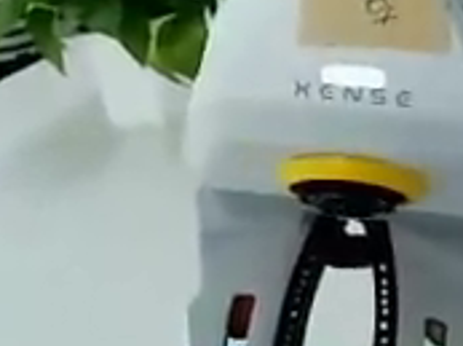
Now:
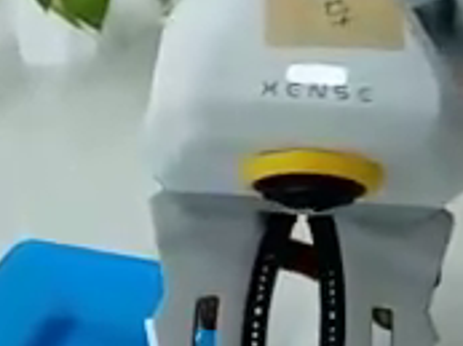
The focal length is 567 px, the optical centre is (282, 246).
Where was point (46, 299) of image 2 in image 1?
out of view
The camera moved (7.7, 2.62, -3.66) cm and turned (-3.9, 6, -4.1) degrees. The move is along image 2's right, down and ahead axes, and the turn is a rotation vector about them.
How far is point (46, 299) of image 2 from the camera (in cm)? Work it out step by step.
Match in image 1: out of view, so can't triangulate
Estimated depth ≈ 28.9 cm
